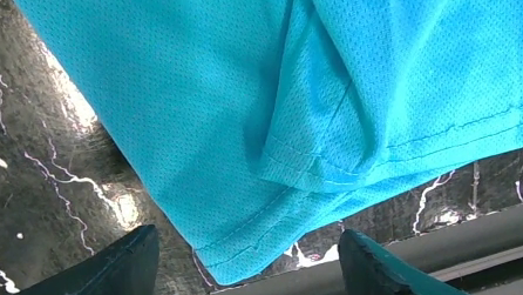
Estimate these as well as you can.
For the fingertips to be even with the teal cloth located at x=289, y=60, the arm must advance 0.040 m.
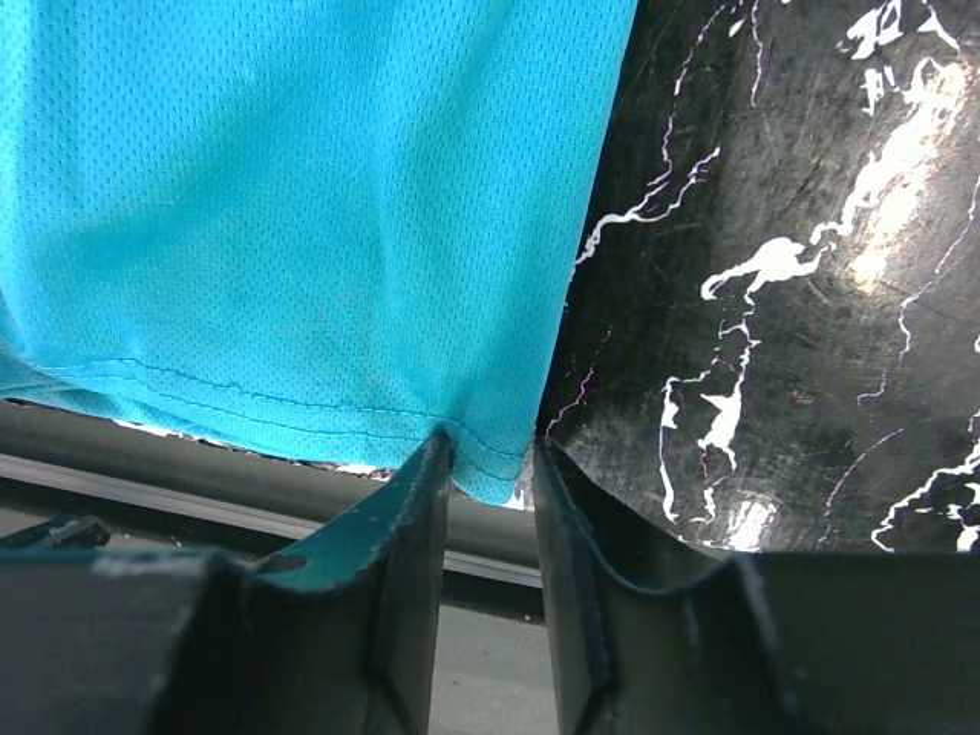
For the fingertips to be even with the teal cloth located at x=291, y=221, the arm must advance 0.016 m.
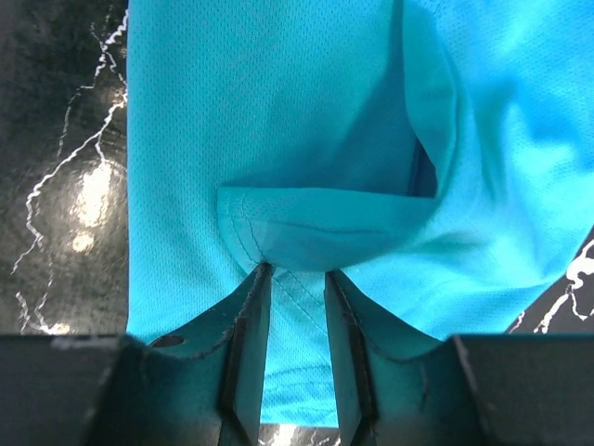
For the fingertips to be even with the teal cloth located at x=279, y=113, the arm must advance 0.033 m.
